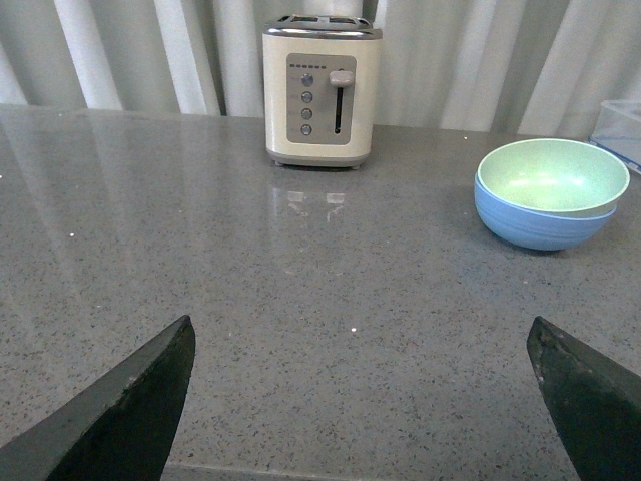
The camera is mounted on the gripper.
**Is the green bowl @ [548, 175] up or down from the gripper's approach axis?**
Move down.

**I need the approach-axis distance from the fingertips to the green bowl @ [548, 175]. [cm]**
Around 35.7cm forward.

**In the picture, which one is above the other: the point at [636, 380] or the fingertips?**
The fingertips appear above the point at [636, 380] in the picture.

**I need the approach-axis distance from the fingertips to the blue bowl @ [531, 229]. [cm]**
Around 26.0cm forward.

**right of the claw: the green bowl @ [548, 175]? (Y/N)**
Y.

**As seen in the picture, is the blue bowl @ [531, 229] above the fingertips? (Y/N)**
Y.

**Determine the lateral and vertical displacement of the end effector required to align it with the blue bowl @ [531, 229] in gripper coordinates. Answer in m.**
The gripper should go 0.194m to the right and 0.108m down.

